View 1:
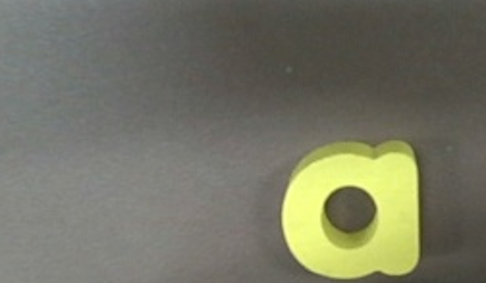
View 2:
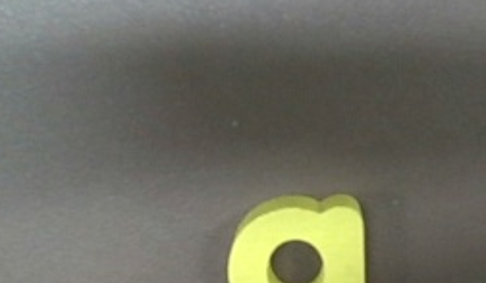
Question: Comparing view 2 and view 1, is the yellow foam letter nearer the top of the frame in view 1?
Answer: Yes

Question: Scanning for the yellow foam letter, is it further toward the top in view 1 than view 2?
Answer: Yes

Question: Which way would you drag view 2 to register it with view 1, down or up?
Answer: Up

